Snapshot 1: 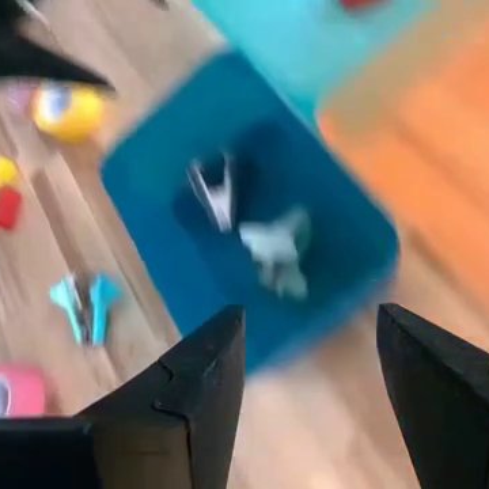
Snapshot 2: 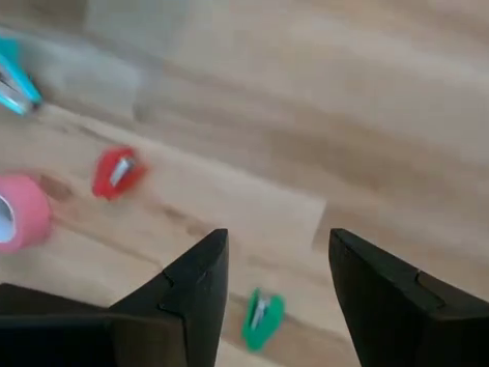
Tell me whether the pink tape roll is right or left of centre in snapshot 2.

Left

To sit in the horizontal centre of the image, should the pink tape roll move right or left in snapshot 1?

Right

